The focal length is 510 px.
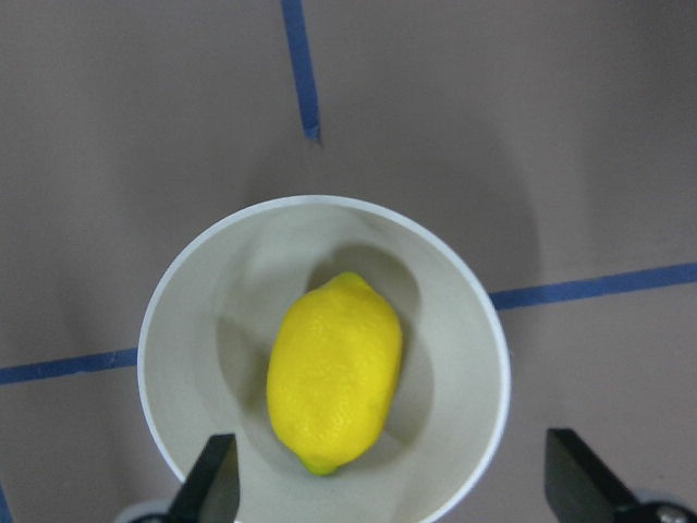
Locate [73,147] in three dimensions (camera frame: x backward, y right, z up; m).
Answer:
(-0.266, -0.146, 0.060)

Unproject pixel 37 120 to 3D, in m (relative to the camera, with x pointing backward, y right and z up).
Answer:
(-0.266, -0.165, 0.074)

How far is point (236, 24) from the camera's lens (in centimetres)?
24.6

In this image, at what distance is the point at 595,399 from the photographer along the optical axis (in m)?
0.26

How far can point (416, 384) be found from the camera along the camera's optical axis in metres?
0.27

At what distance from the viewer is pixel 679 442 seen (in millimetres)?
263

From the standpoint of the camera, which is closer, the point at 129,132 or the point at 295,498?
the point at 295,498

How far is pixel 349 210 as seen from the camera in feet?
0.64

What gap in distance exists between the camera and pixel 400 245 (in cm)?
24.3

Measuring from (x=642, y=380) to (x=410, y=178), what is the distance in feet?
0.52

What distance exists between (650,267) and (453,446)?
131 mm

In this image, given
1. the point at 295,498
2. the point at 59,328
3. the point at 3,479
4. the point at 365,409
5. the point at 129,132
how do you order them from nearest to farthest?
the point at 365,409, the point at 295,498, the point at 129,132, the point at 59,328, the point at 3,479

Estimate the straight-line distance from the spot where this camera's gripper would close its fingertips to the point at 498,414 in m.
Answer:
0.06

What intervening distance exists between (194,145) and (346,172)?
0.08 m

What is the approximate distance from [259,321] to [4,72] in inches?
7.34

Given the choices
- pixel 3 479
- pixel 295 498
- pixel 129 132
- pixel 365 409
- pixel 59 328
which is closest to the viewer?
pixel 365 409

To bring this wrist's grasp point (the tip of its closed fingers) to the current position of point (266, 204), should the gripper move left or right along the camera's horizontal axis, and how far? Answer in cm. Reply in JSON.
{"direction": "left", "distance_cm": 4.3}

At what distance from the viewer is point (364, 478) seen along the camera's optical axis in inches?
9.84

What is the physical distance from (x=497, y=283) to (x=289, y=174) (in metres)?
0.12

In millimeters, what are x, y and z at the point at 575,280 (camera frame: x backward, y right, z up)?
(-253, 112, -10)

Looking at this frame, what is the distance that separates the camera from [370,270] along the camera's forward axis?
26.4 cm

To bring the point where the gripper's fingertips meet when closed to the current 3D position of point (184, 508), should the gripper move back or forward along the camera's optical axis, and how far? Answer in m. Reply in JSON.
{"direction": "back", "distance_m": 0.049}

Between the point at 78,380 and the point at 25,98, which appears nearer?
the point at 25,98

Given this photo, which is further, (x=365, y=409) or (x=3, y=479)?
(x=3, y=479)

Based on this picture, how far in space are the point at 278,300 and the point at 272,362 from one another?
0.05m

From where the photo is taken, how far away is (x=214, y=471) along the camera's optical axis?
12.4 centimetres

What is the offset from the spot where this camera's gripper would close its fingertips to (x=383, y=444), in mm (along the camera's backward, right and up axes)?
(-102, 5, -37)
